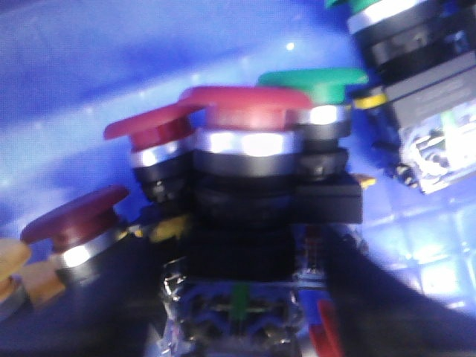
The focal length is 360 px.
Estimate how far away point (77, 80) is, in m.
0.151
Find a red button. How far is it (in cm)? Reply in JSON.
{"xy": [242, 108], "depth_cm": 8.8}
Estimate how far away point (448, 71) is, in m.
0.123
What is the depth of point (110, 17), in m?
0.149
